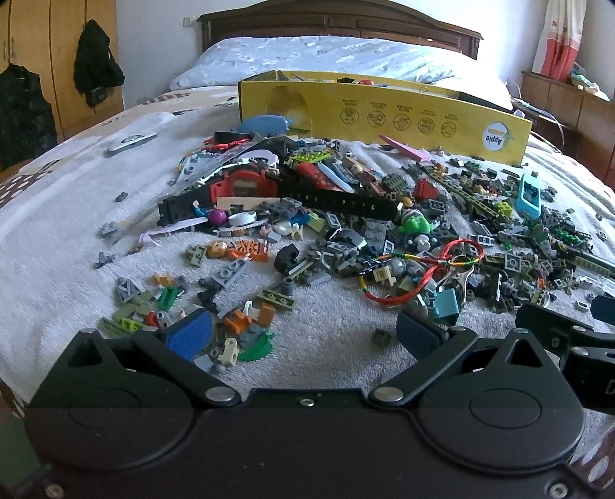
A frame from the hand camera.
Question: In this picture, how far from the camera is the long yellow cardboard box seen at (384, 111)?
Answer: 15.1in.

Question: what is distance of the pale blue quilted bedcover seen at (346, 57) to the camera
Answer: 52.4in.

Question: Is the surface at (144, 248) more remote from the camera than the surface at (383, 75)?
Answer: No.

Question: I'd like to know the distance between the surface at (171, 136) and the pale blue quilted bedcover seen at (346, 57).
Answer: 50.8in.

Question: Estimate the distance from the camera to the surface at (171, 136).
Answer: 17.9in.

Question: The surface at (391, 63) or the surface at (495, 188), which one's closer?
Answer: The surface at (495, 188).

